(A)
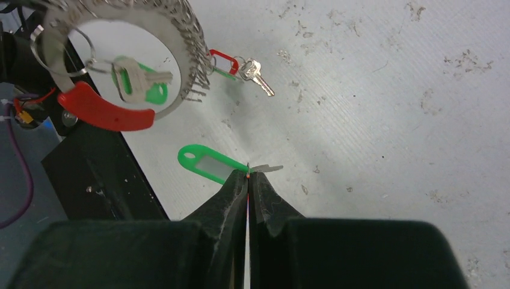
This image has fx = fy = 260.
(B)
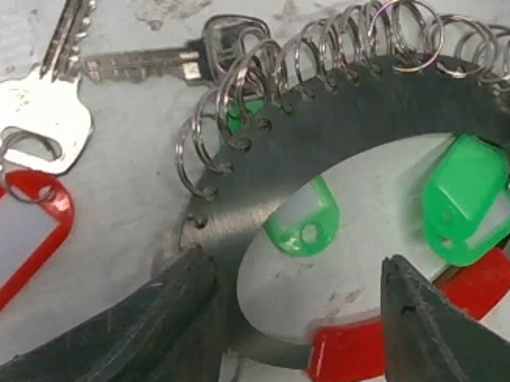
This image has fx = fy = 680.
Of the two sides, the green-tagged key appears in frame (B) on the right.
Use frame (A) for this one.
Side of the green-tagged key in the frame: left.
